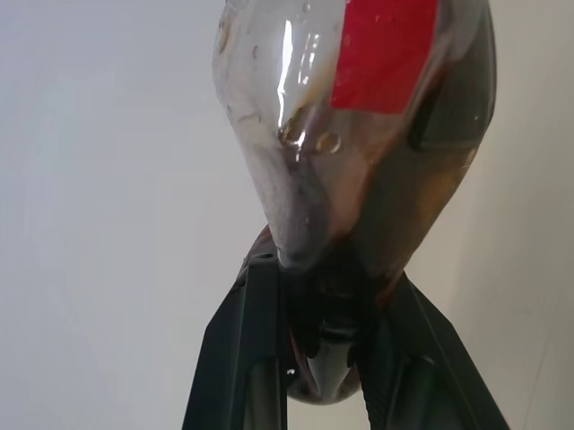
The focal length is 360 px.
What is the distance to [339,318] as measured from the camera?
6.8cm

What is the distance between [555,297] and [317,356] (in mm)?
198

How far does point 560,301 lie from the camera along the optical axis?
199 millimetres

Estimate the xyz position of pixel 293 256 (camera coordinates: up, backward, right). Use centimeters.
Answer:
(-0.7, -6.5, 0.2)

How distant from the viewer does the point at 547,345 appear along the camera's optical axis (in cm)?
19.6

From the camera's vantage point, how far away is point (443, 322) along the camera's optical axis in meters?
0.07

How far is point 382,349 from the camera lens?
6.5 centimetres

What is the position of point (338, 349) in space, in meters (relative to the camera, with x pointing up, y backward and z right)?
(-0.027, -0.073, 0.011)

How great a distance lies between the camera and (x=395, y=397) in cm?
6.3

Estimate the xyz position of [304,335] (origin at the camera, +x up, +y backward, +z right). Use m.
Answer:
(-0.024, -0.072, 0.004)

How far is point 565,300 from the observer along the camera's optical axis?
0.20 m

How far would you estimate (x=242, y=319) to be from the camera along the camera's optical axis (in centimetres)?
6.3

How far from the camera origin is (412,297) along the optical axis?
0.07m
